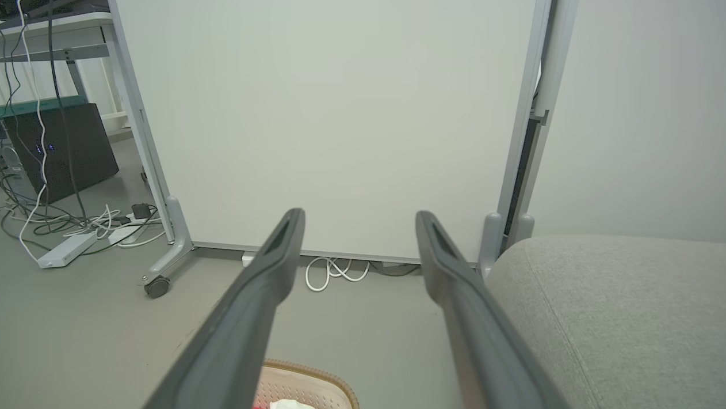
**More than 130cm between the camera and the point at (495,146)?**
no

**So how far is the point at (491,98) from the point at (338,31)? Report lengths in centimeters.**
Looks like 36.0cm.

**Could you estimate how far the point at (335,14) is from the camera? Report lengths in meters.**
The depth is 0.586m.

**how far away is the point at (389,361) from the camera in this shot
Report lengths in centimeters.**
62.2cm from the camera.

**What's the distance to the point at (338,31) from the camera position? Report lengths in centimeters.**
I'd say 59.9cm.

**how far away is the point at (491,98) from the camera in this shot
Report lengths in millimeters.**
Estimated at 608mm.

